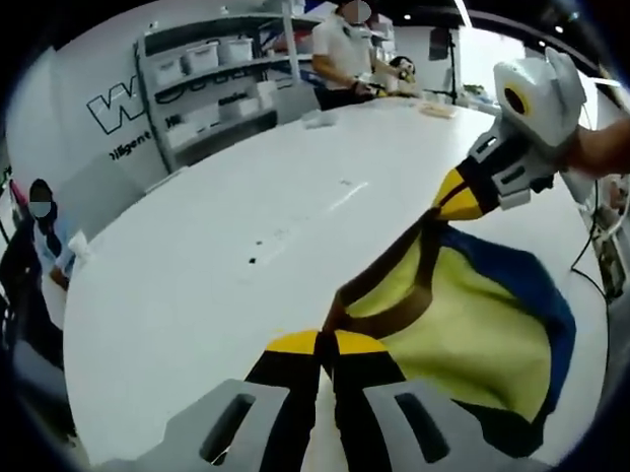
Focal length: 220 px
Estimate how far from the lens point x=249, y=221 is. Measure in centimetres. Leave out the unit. 34.4
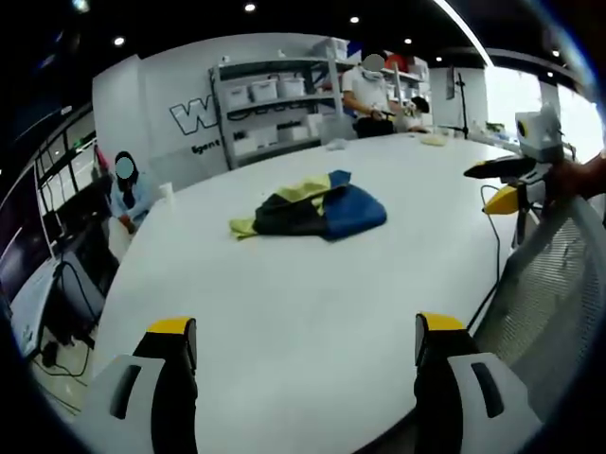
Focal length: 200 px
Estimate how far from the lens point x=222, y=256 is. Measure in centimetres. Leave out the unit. 34.2
